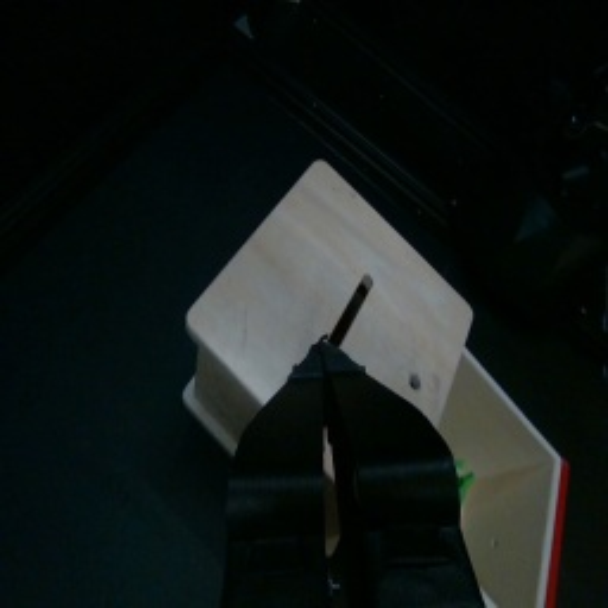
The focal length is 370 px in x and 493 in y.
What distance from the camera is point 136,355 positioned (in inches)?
14.32

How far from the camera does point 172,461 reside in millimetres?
339

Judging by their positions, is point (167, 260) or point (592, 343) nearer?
point (167, 260)

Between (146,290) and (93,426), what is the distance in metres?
0.11

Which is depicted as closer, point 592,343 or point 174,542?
point 174,542

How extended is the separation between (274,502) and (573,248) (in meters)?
0.55

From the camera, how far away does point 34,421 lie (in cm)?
31.7

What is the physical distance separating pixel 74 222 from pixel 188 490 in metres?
0.25

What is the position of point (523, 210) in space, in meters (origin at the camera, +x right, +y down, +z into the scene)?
(0.295, -0.098, 0.498)

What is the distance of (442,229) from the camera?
584 millimetres

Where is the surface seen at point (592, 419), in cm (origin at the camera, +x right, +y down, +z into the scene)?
(41.9, 12.3, 53.8)

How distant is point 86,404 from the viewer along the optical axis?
1.094ft

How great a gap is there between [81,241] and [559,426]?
62.8 cm

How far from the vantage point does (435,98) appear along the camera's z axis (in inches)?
25.68

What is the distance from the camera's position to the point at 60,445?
12.42 inches

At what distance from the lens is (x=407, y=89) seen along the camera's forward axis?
2.096ft

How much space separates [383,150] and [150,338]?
0.41 metres

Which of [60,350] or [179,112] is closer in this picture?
[60,350]

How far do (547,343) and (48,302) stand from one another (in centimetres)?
65.7

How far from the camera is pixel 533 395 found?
0.52 meters

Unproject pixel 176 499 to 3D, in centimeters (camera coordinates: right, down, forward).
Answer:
(-11.4, 12.9, 32.8)
